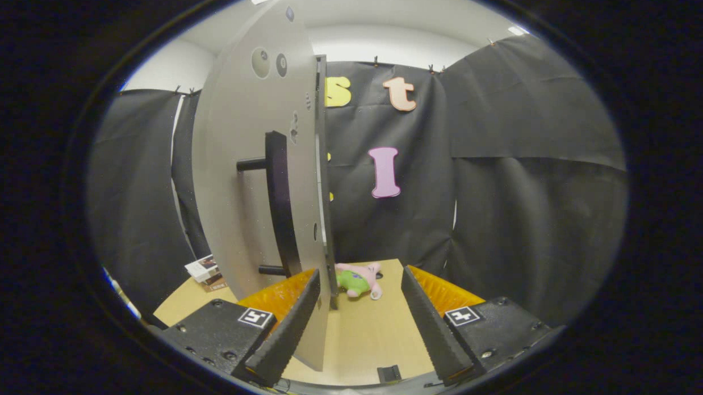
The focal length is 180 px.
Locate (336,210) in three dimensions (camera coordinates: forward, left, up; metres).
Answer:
(1.044, 0.086, -0.087)

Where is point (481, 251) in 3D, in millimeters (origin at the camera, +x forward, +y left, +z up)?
(793, -730, -351)

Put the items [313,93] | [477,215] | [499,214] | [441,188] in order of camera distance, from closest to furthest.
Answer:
[313,93] < [499,214] < [477,215] < [441,188]

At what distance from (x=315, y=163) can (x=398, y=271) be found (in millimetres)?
732

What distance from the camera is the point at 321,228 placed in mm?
472

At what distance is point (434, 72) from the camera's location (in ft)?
2.917

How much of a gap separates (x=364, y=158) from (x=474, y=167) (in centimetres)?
63.1

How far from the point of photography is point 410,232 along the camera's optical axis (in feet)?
3.610

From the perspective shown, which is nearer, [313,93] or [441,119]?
[313,93]

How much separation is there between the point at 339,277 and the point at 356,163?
683 mm

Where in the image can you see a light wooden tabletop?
(366,338)

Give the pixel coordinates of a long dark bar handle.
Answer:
(278, 202)

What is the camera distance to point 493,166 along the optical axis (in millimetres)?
687

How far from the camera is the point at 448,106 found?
35.66 inches

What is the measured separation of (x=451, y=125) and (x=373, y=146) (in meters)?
0.535

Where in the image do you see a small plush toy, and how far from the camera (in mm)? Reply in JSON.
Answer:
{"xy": [358, 280], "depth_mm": 617}

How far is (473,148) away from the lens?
80.2cm

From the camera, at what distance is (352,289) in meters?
0.600

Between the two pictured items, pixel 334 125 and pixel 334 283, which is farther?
pixel 334 125

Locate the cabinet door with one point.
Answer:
(252, 179)

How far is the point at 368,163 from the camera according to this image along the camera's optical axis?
100.8 centimetres
